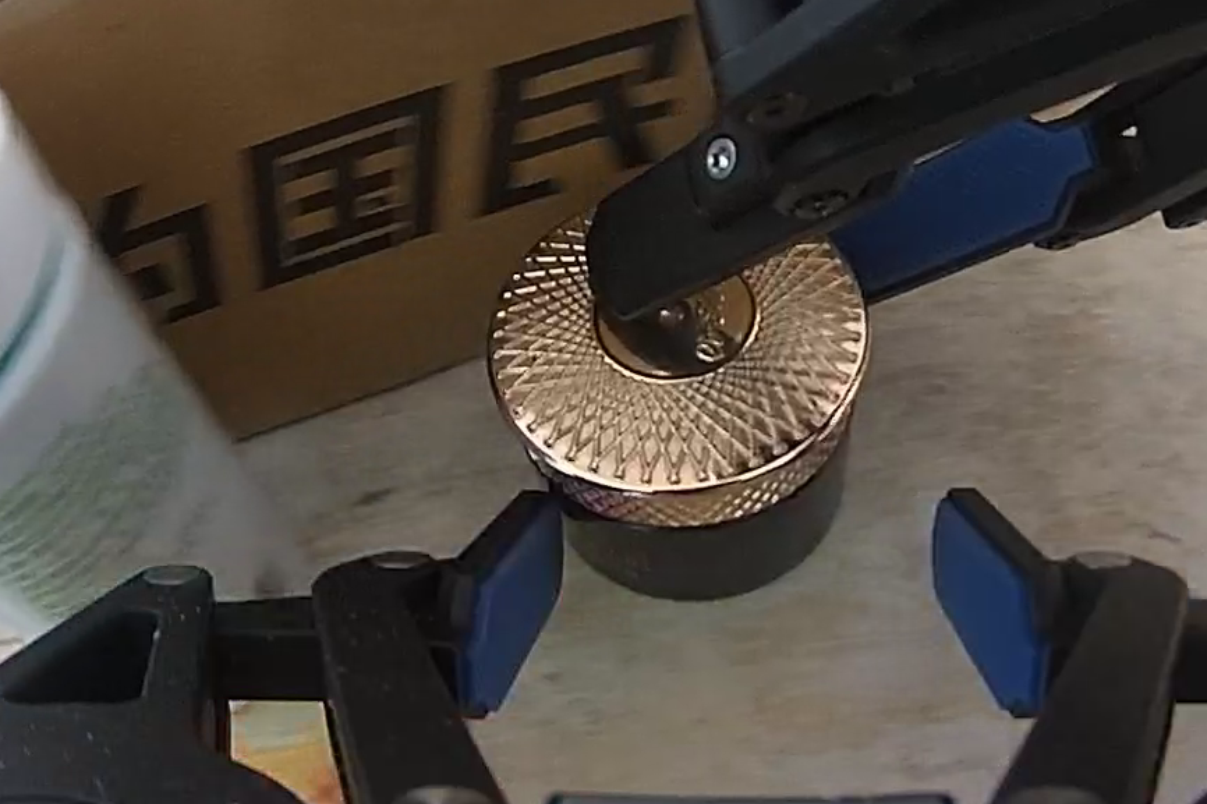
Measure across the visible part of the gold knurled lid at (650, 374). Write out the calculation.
Actual size ≈ 5.2 cm
Endpoints: (490, 360), (856, 394)
Size in pixels = √((856 - 490)² + (394 - 360)²) = 368 px
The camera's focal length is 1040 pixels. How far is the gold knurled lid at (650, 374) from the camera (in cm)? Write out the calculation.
Distance from the camera = focal length × actual size / size in pixels = 1040 × 5.2 / 368 = 14.7 cm
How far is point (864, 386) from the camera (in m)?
0.20
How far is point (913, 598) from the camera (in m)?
0.17
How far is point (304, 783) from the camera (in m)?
0.15
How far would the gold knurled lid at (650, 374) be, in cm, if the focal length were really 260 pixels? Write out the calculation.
Distance from the camera = focal length × actual size / size in pixels = 260 × 5.2 / 368 = 3.7 cm
